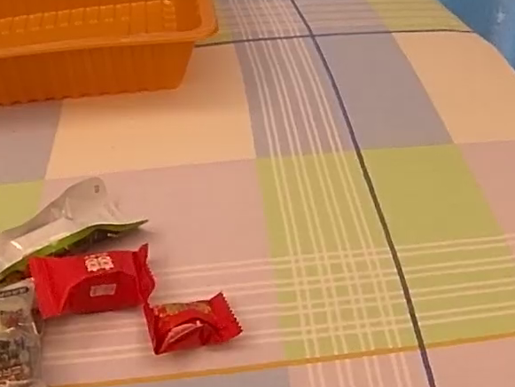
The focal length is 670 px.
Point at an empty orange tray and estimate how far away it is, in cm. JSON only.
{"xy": [50, 66], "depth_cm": 48.8}
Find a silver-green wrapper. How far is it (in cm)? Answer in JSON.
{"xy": [67, 225], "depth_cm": 38.7}
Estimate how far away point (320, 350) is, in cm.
33.3
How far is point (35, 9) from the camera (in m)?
0.631
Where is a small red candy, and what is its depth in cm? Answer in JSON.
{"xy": [191, 323], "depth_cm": 33.5}
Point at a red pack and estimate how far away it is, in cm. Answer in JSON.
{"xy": [91, 279], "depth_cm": 34.6}
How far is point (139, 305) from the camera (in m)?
0.359
